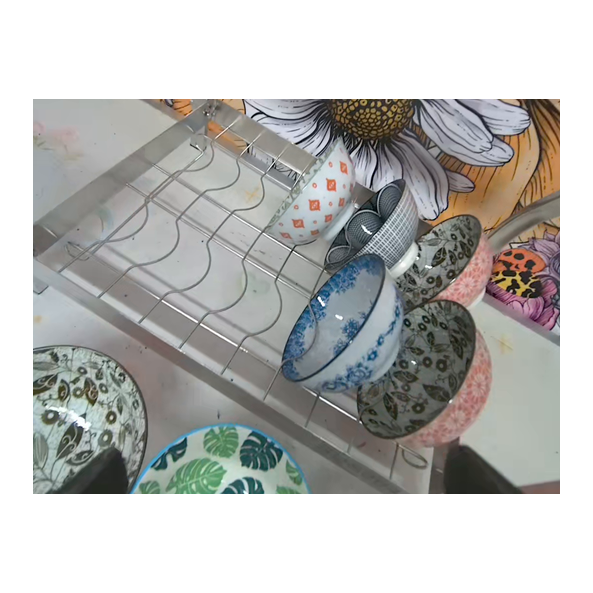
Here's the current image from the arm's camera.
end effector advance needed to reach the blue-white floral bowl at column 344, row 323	0.199 m.
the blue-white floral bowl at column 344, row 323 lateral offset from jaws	Right by 0.059 m.
